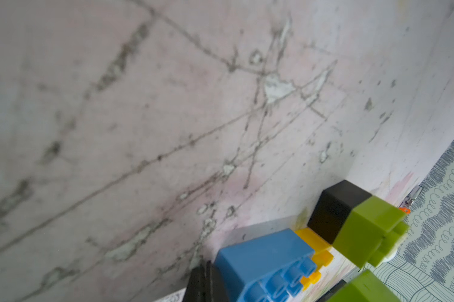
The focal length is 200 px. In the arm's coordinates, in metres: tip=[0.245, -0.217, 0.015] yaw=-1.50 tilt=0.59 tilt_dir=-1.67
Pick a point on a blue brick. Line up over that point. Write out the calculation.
Blue brick: pixel (262, 266)
Where the gripper would land: (201, 273)
Offset right in the image ≈ 0.024 m
Offset up in the image ≈ 0.006 m
Image right, in the arm's axes = (cos(yaw), sin(yaw)) = (cos(-1.50), sin(-1.50)) = (0.071, -0.997)
Image up, in the arm's axes = (-sin(yaw), cos(yaw)) = (0.997, 0.071)
Move = offset right · image right + offset up · image up = 0.024 · (0.071, -0.997) + 0.006 · (0.997, 0.071) = (0.008, -0.024) m
New position = tip + move = (0.245, -0.217) + (0.008, -0.024) = (0.253, -0.241) m
Length of the move = √(0.008² + (-0.024)²) = 0.025 m
Lined up before moving (within 0.02 m)? 0.025 ≥ 0.02, so no
